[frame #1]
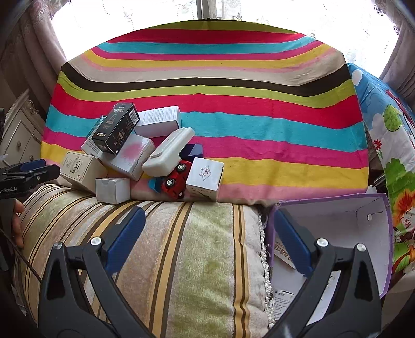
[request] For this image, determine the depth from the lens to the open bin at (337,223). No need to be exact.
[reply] approx. 227 mm
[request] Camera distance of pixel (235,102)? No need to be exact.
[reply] approx. 333 mm
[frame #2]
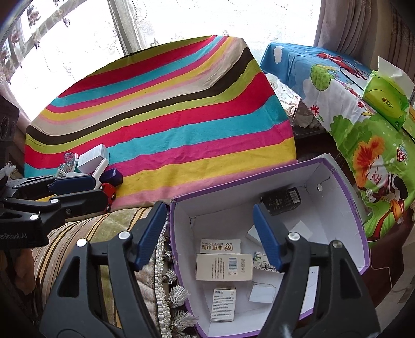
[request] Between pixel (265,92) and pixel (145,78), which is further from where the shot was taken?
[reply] pixel (145,78)
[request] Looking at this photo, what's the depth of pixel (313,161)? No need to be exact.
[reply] approx. 256 mm
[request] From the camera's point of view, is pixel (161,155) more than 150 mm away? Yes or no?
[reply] yes
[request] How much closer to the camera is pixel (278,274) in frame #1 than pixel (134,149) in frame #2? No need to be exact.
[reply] 140 mm
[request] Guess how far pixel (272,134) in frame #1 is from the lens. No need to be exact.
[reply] approx. 280 mm
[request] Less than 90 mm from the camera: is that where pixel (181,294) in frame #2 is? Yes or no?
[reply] no
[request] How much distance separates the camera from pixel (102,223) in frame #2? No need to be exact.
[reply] approx. 192 mm
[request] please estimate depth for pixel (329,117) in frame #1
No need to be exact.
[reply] approx. 302 mm
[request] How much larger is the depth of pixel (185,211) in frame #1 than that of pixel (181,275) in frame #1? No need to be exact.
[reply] approx. 75 mm
